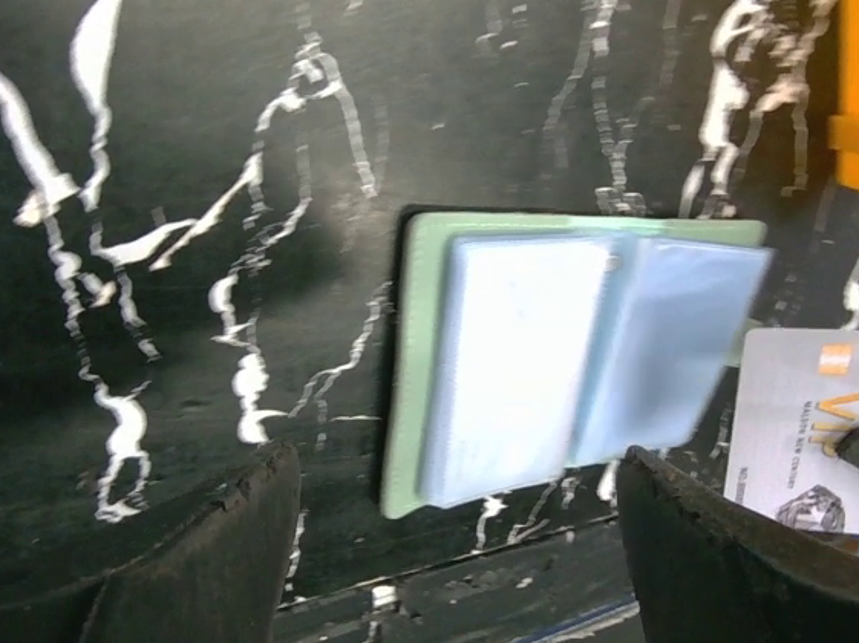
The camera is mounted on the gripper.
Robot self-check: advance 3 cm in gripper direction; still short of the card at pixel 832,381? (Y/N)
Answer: Y
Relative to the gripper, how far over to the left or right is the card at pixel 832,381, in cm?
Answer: right 11.8 cm
